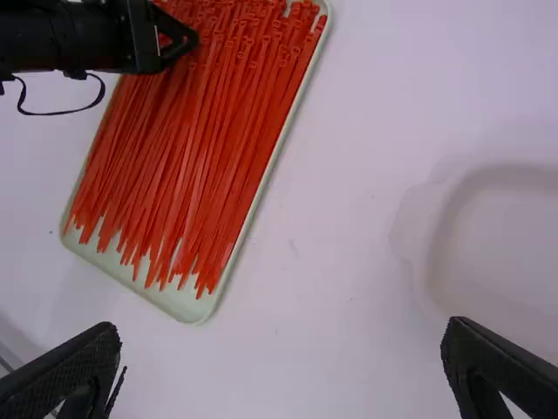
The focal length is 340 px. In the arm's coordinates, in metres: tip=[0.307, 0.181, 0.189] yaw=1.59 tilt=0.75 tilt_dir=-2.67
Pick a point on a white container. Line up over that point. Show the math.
White container: pixel (497, 245)
Going straight down, the gripper lands at: (379, 302)
Offset right in the image ≈ 0.095 m
Offset up in the image ≈ 0.044 m
Image right, in the arm's axes = (cos(yaw), sin(yaw)) = (cos(1.59), sin(1.59)) = (-0.019, 1.000)
Image up, in the arm's axes = (-sin(yaw), cos(yaw)) = (-1.000, -0.019)
Move = offset right · image right + offset up · image up = 0.095 · (-0.019, 1.000) + 0.044 · (-1.000, -0.019) = (-0.046, 0.094) m
Goal = tip + move = (0.307, 0.181) + (-0.046, 0.094) = (0.261, 0.275) m
Length of the move = √((-0.046)² + 0.094²) = 0.105 m
Lined up already (within 0.02 m)? 0.105 ≥ 0.02, so no
